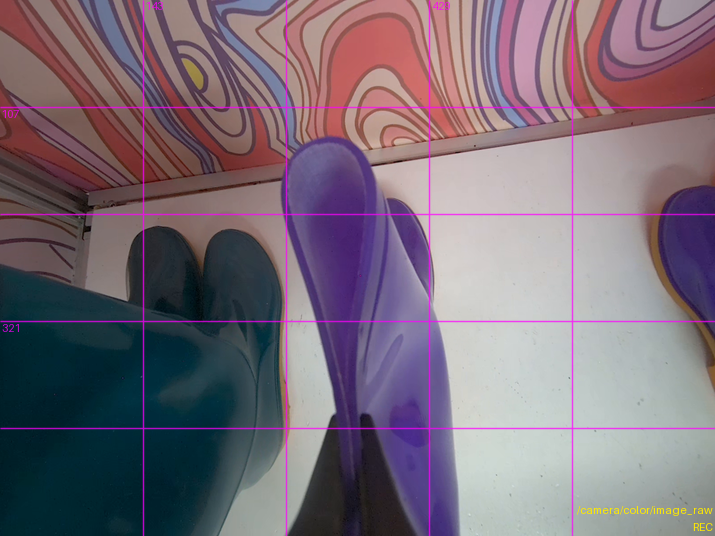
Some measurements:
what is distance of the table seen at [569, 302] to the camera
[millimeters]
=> 348
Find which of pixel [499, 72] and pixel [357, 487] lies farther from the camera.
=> pixel [499, 72]
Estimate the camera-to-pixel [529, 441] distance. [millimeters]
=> 317
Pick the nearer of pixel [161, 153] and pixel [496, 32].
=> pixel [496, 32]
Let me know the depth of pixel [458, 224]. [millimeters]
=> 373
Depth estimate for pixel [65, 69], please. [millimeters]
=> 263
